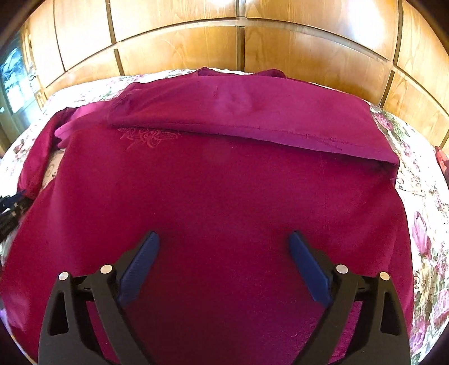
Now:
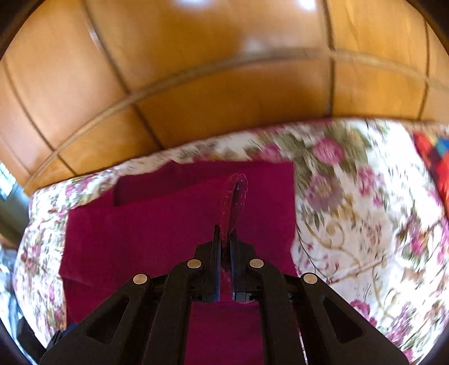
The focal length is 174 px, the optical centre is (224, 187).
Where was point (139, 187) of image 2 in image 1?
hidden
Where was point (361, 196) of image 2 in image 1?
[405, 155]
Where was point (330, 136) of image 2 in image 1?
[384, 115]
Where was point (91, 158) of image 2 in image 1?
[157, 61]
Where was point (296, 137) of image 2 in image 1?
hidden
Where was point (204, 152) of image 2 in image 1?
hidden
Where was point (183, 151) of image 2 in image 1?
hidden
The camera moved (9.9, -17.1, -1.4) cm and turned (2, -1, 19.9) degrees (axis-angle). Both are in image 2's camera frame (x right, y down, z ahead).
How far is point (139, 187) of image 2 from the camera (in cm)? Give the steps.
In image 1: hidden, so can't triangulate
Depth ≈ 27.5 cm
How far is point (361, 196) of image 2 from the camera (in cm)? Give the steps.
In image 1: (405, 155)
Lens distortion: too large to triangulate
Depth ≈ 18.5 cm
